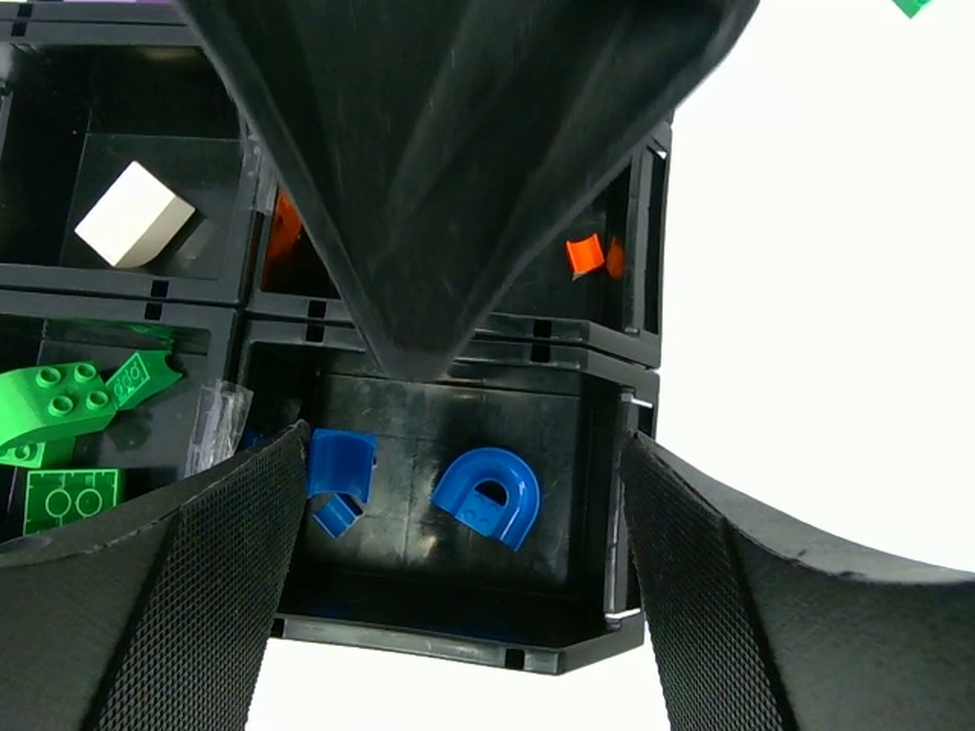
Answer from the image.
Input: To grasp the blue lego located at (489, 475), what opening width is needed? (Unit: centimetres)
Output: Roughly 4.8 cm
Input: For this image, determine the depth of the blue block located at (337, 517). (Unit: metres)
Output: Roughly 0.293 m
